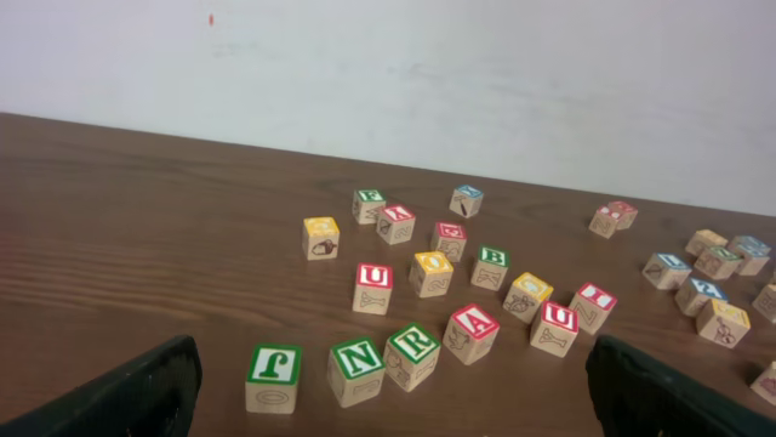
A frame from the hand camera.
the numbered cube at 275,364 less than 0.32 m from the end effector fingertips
yes
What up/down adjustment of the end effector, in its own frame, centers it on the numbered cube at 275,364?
0.118 m down
